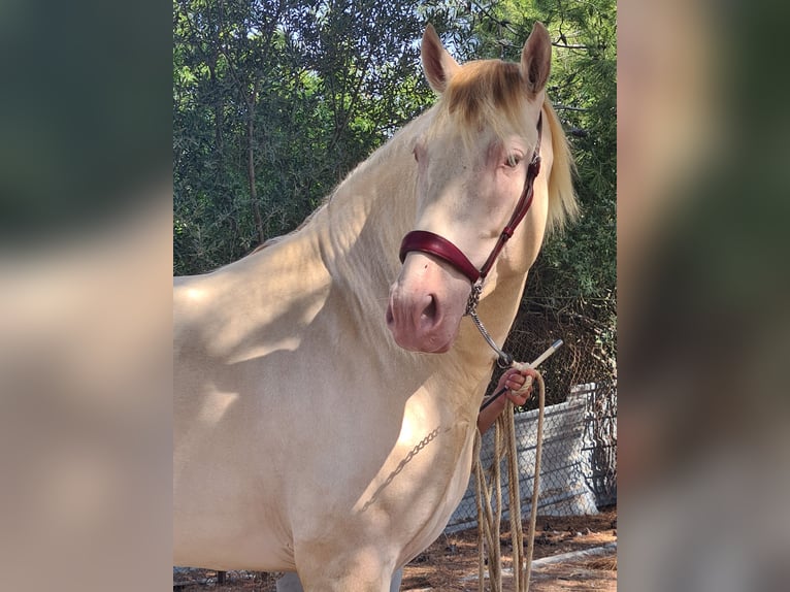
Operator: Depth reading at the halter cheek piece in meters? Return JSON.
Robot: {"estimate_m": 2.18}
